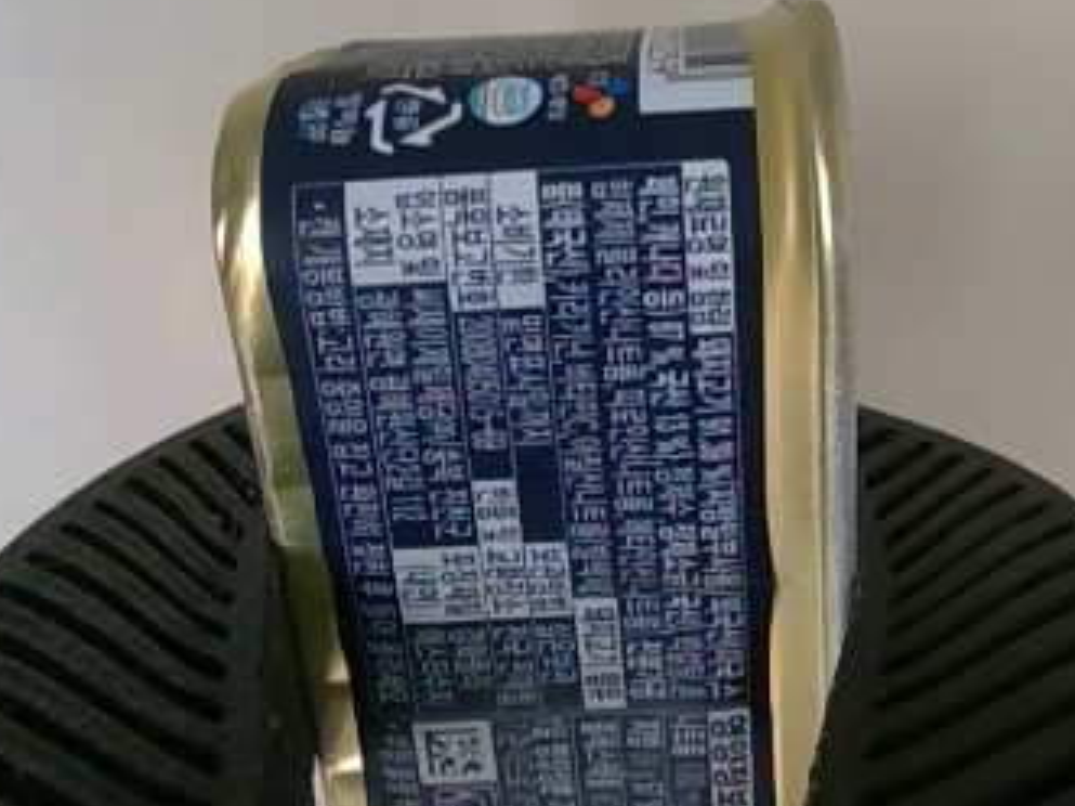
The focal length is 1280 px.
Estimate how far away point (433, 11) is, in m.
0.196
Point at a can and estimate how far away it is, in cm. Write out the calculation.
Location: (531, 271)
Edges: (266, 496), (853, 470)
Apparent size = √((853 − 266)² + (496 − 470)²) = 588 px
Physical size ≈ 4.5 cm
Distance = focal length × physical size / apparent size = 1280 × 4.5 / 588 = 9.8 cm
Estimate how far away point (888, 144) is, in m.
0.206
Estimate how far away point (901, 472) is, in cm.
11.0
